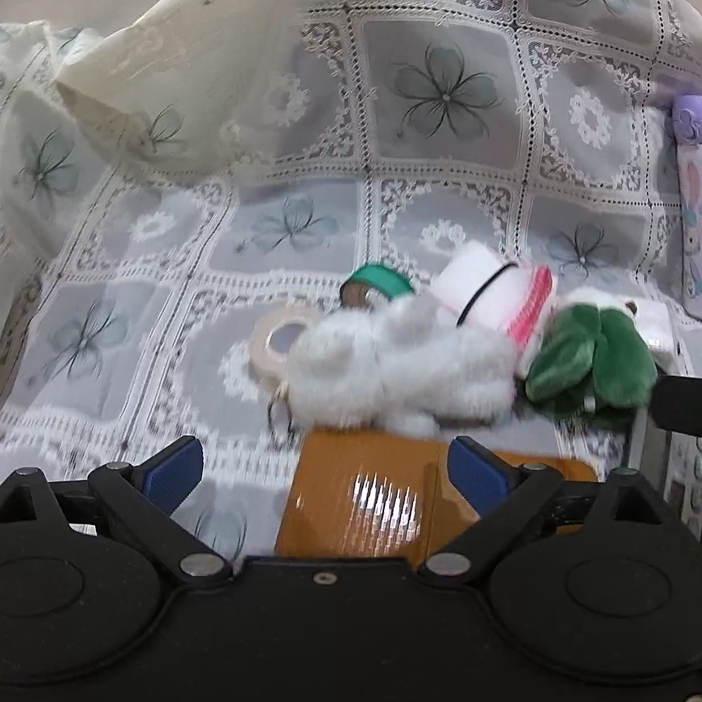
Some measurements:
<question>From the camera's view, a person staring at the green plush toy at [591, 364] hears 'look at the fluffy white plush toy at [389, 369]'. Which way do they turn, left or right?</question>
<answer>Left.</answer>
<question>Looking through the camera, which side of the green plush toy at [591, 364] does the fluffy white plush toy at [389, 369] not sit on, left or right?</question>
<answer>Right.</answer>
